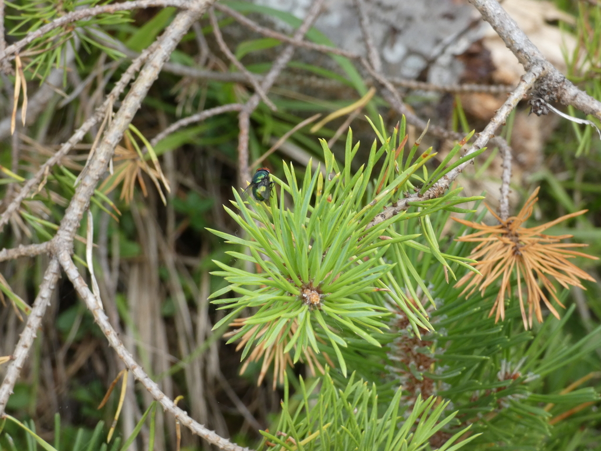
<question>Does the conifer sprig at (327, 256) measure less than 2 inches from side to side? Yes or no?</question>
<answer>no</answer>
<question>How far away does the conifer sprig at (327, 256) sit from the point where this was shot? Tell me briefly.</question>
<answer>6.8 inches, roughly.</answer>
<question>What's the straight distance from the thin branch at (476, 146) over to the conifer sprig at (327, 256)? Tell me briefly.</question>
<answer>About 2.1 inches.</answer>
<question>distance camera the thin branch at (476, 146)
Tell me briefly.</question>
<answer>Estimated at 7.2 inches.</answer>
